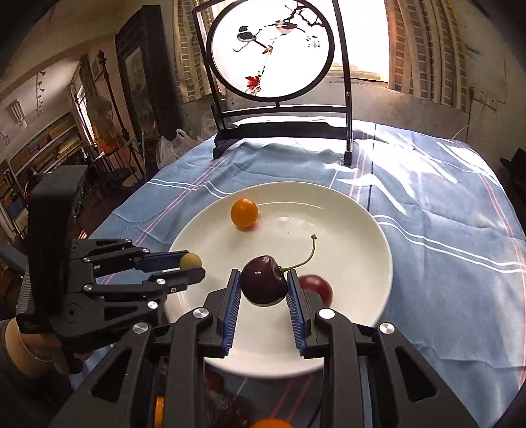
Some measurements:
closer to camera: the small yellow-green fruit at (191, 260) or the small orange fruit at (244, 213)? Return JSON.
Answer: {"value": "small yellow-green fruit"}
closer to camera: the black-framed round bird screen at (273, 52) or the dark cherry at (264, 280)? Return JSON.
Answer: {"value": "dark cherry"}
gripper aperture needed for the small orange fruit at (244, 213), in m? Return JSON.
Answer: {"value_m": 0.036}
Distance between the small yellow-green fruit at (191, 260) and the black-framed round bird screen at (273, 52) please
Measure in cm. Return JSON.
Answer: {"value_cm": 45.7}
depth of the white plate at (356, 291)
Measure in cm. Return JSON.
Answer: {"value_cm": 18.0}
